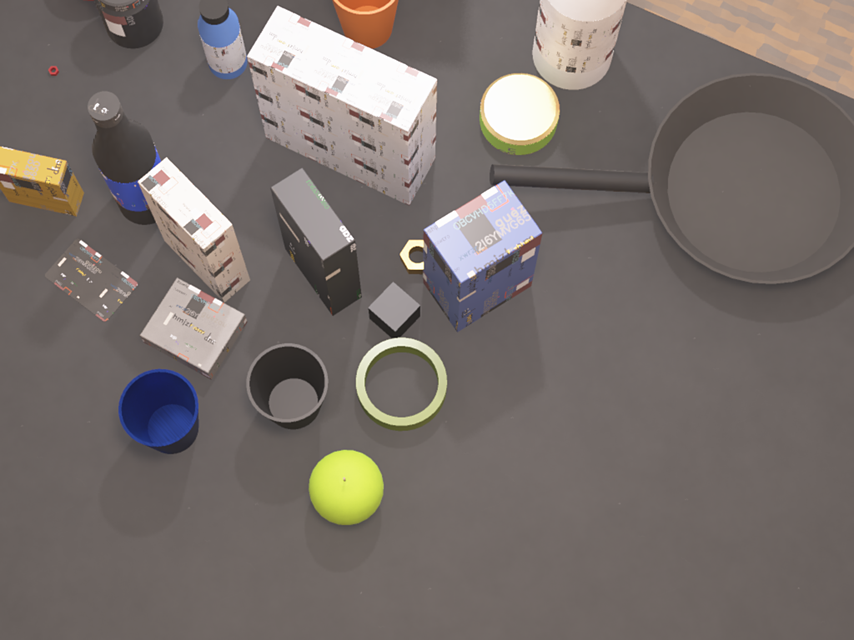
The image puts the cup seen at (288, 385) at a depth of 159 cm.
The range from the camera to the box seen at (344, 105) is 149 cm.
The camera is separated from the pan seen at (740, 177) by 166 cm.
